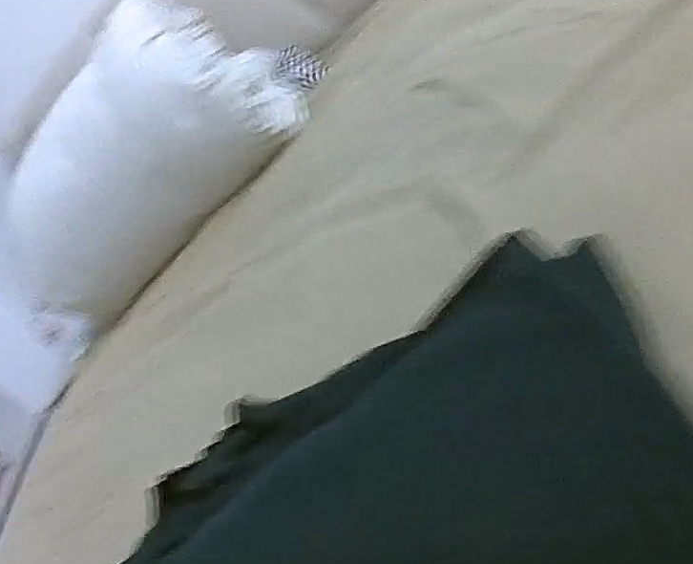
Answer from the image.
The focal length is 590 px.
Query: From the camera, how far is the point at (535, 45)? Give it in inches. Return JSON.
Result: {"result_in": 18.0}
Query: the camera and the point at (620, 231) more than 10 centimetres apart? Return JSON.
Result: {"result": true}
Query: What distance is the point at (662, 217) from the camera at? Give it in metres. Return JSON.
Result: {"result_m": 0.218}
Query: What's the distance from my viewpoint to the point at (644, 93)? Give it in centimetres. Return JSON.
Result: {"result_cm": 28.8}
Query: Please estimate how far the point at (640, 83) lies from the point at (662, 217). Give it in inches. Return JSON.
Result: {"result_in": 5.0}
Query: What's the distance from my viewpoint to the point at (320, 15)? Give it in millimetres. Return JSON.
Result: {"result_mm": 1499}
